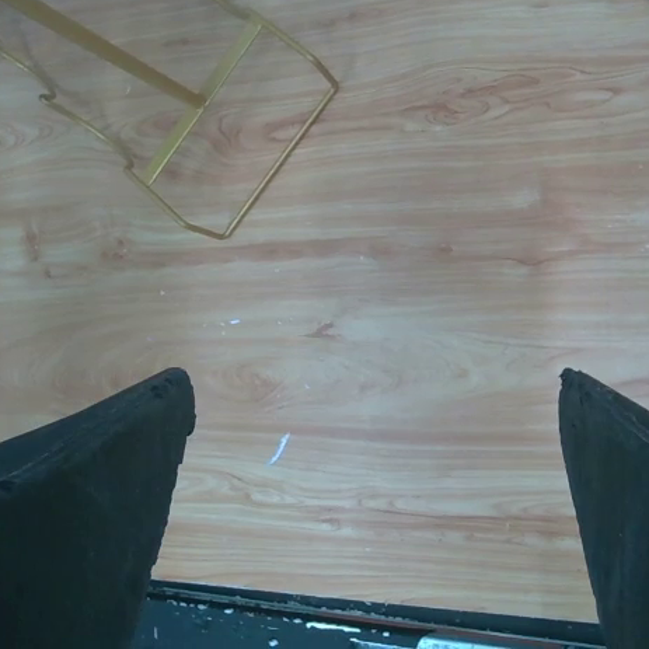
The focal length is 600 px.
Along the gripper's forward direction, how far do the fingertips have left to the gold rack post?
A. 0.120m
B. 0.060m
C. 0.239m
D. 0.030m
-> C.
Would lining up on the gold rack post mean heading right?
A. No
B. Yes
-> A.
